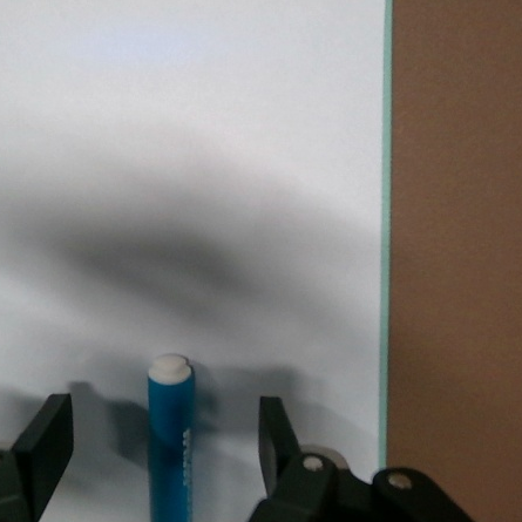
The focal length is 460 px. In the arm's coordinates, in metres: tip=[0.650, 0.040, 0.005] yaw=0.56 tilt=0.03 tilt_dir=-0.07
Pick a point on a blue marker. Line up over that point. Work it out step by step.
Blue marker: pixel (170, 446)
Going straight down, the gripper lands at: (168, 418)
Error right in the image ≈ 0.001 m
Error up in the image ≈ -0.006 m
Image right, in the arm's axes = (cos(yaw), sin(yaw)) = (cos(0.56), sin(0.56)) = (0.847, 0.531)
Image up, in the arm's axes = (-sin(yaw), cos(yaw)) = (-0.531, 0.847)
Move = error right * image right + error up * image up = 0.001 * (0.847, 0.531) + (-0.006) * (-0.531, 0.847) = (0.004, -0.005) m
New position = tip + move = (0.650, 0.040) + (0.004, -0.005) = (0.654, 0.035) m
Distance to move = sqrt(0.004^2 + (-0.005)^2) = 0.006 m
Lined up before the move (within 0.02 m)? 0.006 < 0.02, so yes
